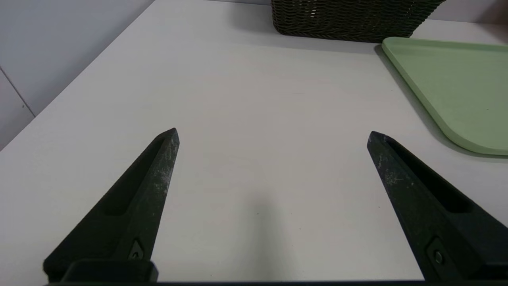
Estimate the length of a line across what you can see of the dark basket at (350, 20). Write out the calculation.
True size ≈ 23.7 cm
Edge pixels: (273, 21), (422, 21)
Size in the image = 422 − 273 = 149 px
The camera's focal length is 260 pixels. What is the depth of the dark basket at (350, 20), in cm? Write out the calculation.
Distance from the camera = focal length × true size / size in the image = 260 × 23.7 / 149 = 41.4 cm
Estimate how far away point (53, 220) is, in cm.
18.2
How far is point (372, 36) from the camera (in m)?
0.432
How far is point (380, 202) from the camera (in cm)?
21.1
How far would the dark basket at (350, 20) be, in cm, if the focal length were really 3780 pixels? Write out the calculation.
Distance from the camera = focal length × true size / size in the image = 3780 × 23.7 / 149 = 601.2 cm
